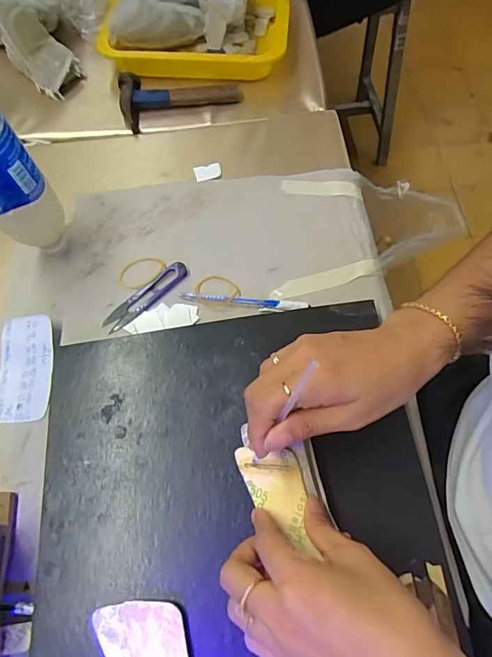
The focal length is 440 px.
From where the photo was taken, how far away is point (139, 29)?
584mm

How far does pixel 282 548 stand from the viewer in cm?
25.5

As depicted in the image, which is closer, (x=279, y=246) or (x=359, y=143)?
(x=279, y=246)

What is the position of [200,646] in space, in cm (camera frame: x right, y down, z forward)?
(-3.2, 22.0, 30.6)

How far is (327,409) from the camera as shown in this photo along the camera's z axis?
27.8 centimetres

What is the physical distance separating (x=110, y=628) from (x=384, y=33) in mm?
1596

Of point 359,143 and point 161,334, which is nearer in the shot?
point 161,334

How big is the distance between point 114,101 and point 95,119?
0.045m

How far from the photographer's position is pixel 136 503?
1.155ft

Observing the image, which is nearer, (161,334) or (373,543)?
(373,543)

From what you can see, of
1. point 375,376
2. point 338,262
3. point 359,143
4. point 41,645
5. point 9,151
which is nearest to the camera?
point 375,376

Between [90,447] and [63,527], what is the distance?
0.063 m

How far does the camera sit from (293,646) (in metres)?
0.232

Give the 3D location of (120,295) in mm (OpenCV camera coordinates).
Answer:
(-130, -34, 460)

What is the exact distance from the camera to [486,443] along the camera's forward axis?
33.8 cm

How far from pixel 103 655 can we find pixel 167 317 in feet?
0.900

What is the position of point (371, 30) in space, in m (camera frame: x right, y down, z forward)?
(0.380, -0.899, 1.335)

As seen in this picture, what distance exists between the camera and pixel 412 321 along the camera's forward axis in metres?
0.311

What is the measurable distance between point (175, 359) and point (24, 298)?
18.7 cm

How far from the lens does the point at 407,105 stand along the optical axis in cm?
151.3

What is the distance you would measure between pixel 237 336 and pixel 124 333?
117 mm

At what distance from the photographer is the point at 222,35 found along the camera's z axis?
2.065ft

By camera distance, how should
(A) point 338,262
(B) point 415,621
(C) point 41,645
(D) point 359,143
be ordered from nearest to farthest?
(B) point 415,621, (C) point 41,645, (A) point 338,262, (D) point 359,143
